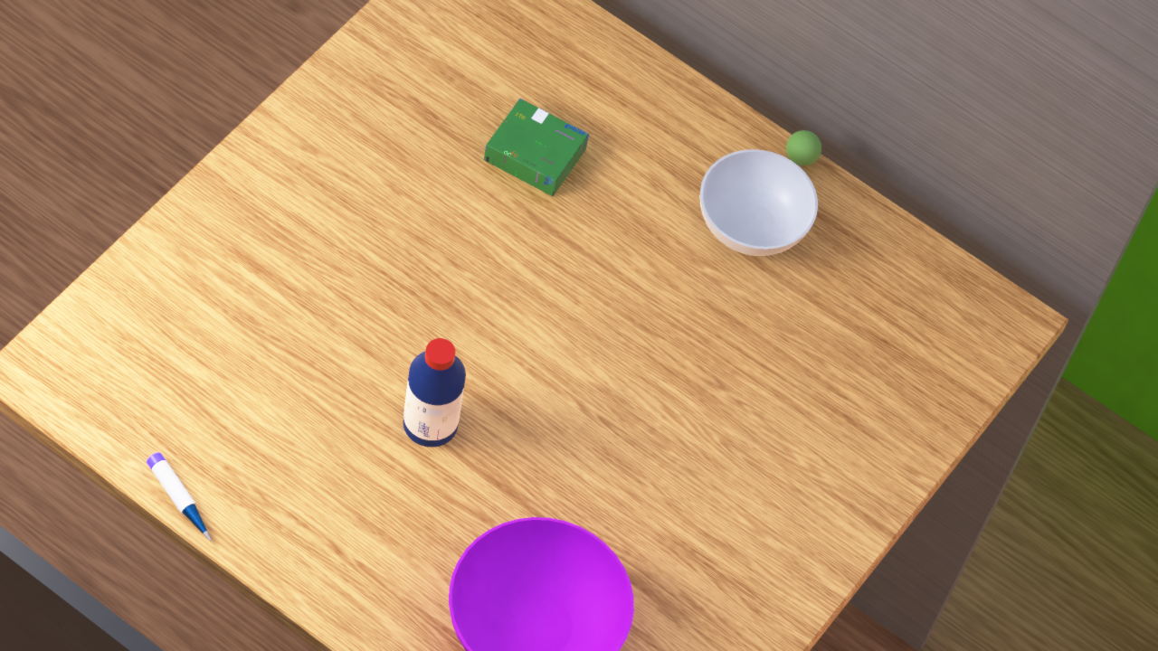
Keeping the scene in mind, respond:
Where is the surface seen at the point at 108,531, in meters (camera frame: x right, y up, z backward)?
(-0.647, -0.283, -3.972)

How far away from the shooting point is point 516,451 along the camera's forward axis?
3.024 metres

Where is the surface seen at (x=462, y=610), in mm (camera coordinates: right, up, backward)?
(-116, -286, -2893)

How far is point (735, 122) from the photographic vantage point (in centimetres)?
327.5

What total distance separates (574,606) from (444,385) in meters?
0.260

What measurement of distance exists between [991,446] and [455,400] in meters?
0.877

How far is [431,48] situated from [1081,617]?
54.51 inches

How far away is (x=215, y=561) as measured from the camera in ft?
9.587

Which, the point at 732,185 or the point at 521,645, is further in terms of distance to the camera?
the point at 732,185

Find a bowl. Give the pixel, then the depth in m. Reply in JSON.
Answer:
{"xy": [758, 202], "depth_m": 3.216}

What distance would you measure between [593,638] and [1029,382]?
759mm

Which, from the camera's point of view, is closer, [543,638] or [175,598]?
[543,638]

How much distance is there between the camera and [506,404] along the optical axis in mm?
3052

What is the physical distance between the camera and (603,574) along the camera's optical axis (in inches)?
115.13

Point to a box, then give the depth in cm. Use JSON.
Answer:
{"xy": [536, 146], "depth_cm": 318.8}

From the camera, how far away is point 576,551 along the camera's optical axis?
293.4 centimetres

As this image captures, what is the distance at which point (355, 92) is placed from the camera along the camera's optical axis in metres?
3.237

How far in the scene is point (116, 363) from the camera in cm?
302.6
